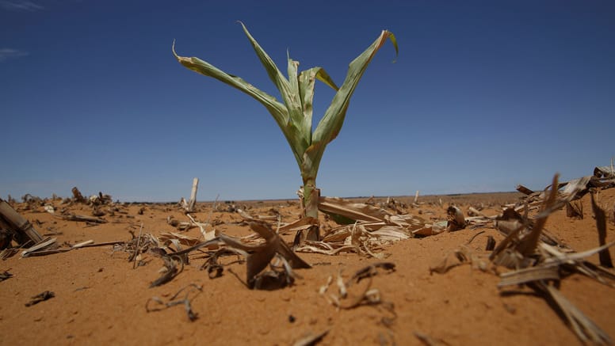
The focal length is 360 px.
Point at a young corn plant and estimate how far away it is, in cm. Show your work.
Pixel: (299, 108)
Endpoints: (241, 24), (318, 236)
Apparent size = √((318 − 241)² + (236 − 24)²) = 226 px
Actual size ≈ 43.2 cm
Depth = focal length × actual size ÷ apparent size = 360 × 43.2 ÷ 226 = 68.8 cm
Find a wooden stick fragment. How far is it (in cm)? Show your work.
Pixel: (601, 233)
Endpoints: (593, 193), (607, 267)
Apparent size = √((607 − 593)² + (267 − 193)²) = 75 px
Actual size ≈ 7.6 cm
Depth = focal length × actual size ÷ apparent size = 360 × 7.6 ÷ 75 = 36.5 cm
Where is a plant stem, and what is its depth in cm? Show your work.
Pixel: (311, 206)
Endpoints: (309, 177), (315, 241)
Apparent size = √((315 − 309)² + (241 − 177)²) = 64 px
Actual size ≈ 11.4 cm
Depth = focal length × actual size ÷ apparent size = 360 × 11.4 ÷ 64 = 64.1 cm
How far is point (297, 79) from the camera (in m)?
0.722
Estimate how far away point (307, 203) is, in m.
0.645
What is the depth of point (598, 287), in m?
0.332
